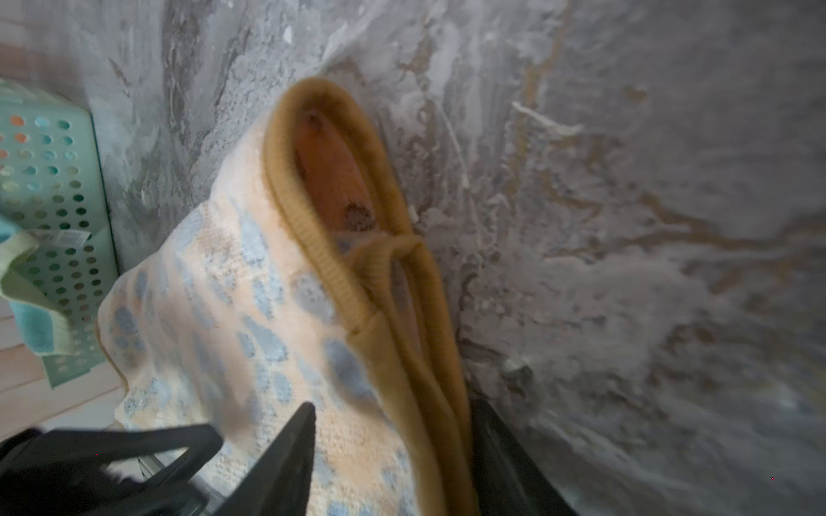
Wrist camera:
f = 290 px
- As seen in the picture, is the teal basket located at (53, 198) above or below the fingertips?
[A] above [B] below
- A
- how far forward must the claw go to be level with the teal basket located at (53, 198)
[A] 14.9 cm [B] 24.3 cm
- B
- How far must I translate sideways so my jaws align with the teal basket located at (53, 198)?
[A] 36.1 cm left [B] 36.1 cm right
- A
